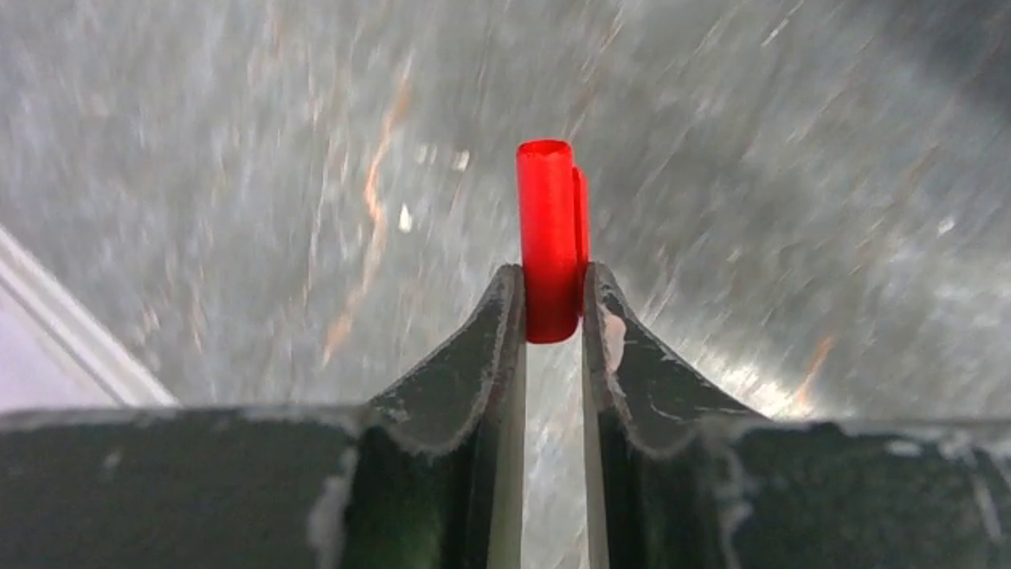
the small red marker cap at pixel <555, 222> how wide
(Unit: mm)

14

